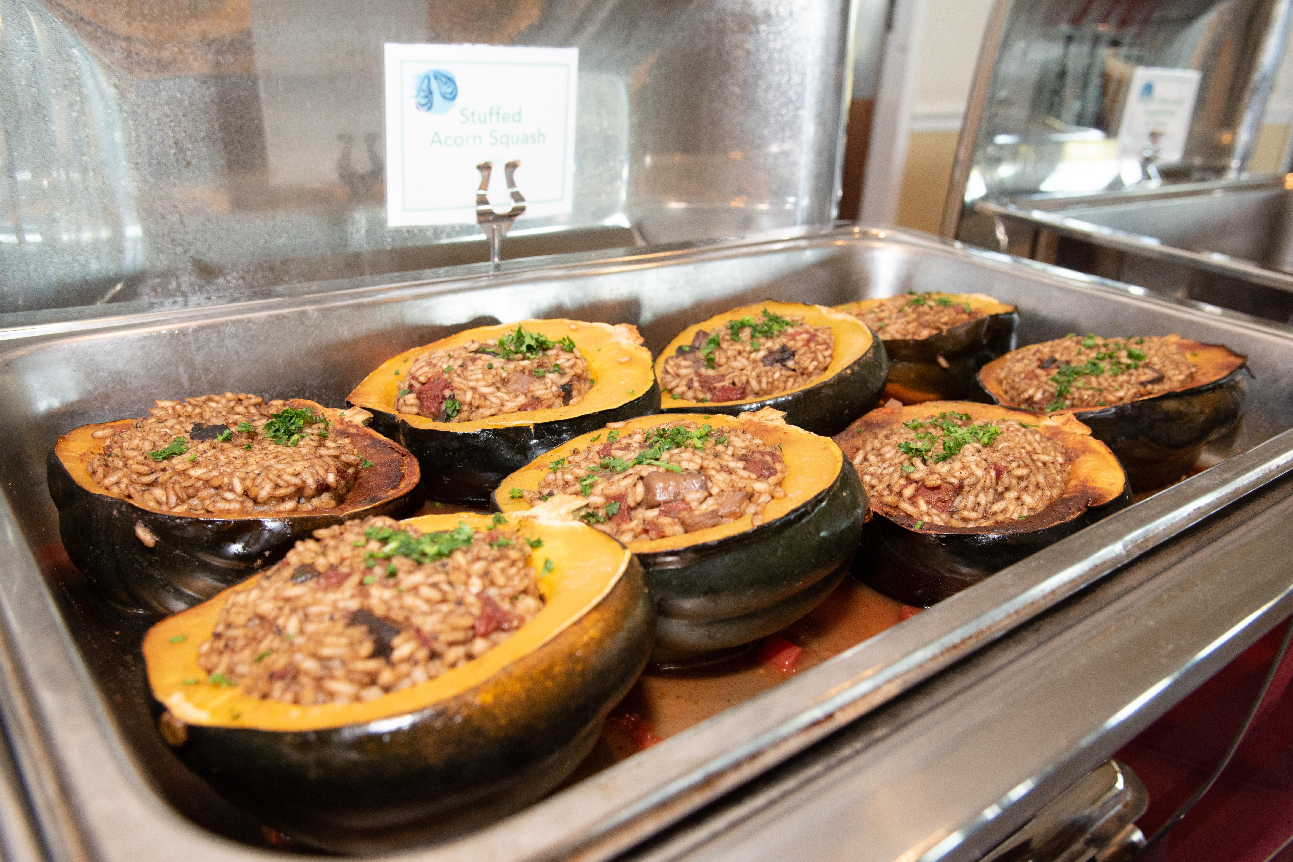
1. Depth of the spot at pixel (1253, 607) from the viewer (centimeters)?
29.8 cm or so.
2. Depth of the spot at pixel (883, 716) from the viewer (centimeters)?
25.0 cm or so.
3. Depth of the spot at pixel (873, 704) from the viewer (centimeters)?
24.5 cm or so.
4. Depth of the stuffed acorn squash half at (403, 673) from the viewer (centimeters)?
24.9 cm or so.
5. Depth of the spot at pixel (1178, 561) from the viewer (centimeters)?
31.5 cm or so.
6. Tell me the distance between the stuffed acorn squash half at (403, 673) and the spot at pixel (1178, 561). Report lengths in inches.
I get 8.8 in.
